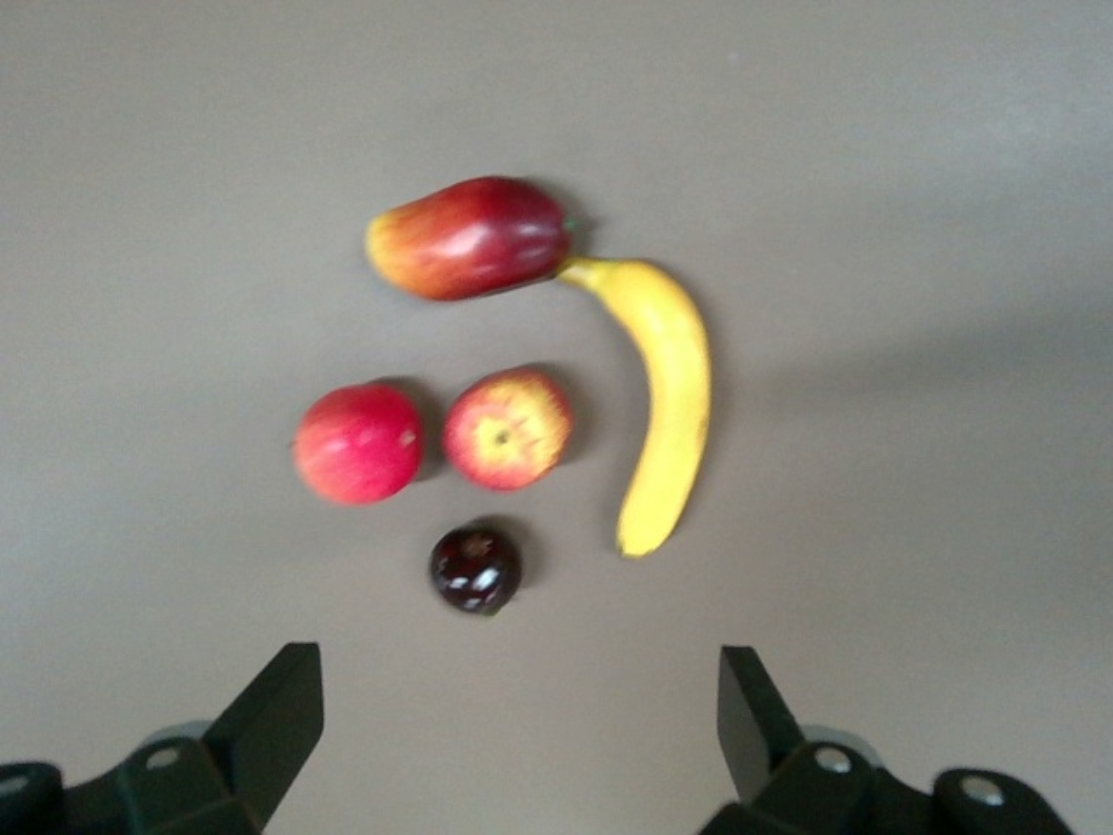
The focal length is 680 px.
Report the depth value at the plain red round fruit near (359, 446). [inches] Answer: 15.8 inches.
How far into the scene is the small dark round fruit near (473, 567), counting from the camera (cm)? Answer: 42.8 centimeters.
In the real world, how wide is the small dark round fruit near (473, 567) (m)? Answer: 0.059 meters.
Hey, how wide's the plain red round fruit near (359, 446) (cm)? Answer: 8.1 centimeters.
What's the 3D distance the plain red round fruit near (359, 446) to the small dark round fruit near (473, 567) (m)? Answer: 0.105 meters.
